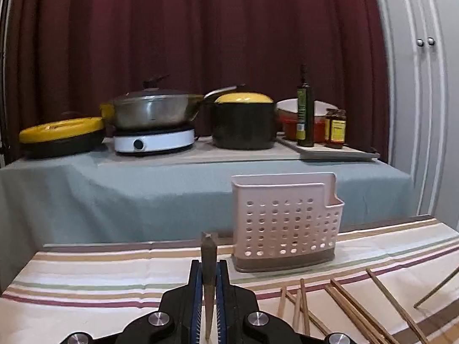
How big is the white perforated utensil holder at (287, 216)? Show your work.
True span ~ 15.6 cm
Edges: (286, 174), (290, 267)
Apparent span = sqrt((290 - 286)**2 + (267 - 174)**2) = 93 px
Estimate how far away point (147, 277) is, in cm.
40.0
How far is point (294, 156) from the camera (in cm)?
71.5
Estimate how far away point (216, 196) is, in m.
0.61
